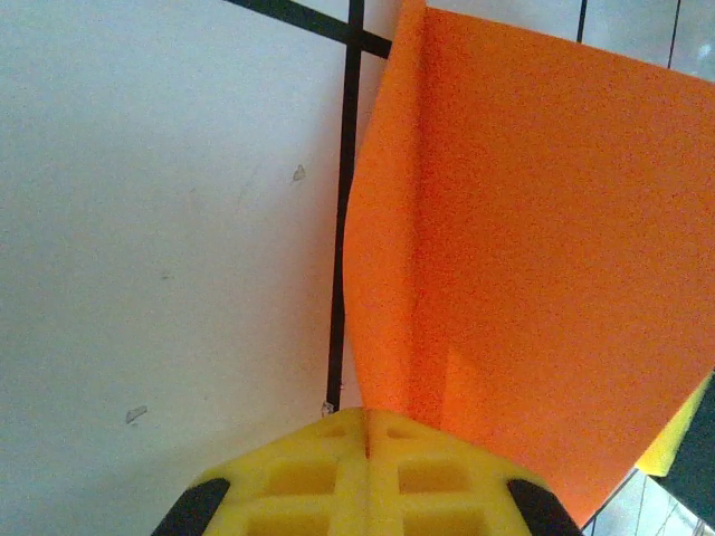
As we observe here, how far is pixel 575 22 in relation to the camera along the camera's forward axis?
146mm

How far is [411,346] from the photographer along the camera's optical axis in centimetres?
10.9

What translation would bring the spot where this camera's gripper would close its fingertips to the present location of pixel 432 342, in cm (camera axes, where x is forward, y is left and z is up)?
(1.1, -1.7, 1.7)

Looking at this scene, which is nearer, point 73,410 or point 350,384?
point 73,410

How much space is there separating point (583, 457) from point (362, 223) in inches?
2.66

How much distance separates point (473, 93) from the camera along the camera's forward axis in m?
0.089

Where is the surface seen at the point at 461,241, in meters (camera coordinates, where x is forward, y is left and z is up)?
(0.098, -0.023, 0.006)

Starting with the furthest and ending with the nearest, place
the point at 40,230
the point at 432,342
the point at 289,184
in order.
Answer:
1. the point at 432,342
2. the point at 289,184
3. the point at 40,230

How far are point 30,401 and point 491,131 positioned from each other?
0.298 ft

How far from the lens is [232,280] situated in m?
0.079

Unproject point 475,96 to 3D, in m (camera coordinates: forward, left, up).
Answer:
(0.089, -0.024, 0.035)

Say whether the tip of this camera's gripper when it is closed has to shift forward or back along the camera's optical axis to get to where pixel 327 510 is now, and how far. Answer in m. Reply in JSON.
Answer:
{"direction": "back", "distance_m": 0.036}

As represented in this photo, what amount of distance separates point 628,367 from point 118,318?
9.2 centimetres

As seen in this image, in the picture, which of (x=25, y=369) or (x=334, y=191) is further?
(x=334, y=191)

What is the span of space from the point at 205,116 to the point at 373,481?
0.204 ft

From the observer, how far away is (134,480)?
73 millimetres

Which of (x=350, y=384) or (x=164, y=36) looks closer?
(x=164, y=36)

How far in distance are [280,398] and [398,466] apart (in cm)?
3.1

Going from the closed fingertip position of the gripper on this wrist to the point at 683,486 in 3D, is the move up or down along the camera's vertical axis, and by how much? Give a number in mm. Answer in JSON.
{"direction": "down", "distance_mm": 25}

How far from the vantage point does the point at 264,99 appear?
3.06 inches

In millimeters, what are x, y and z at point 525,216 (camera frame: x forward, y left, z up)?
(89, -34, 11)

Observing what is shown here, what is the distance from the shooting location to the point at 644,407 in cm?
8.6

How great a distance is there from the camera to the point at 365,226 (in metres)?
0.095

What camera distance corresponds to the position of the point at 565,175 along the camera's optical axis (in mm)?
82

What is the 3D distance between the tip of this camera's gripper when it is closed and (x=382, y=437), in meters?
0.017

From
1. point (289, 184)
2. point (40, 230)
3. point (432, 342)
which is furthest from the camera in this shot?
point (432, 342)

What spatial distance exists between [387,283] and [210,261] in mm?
40
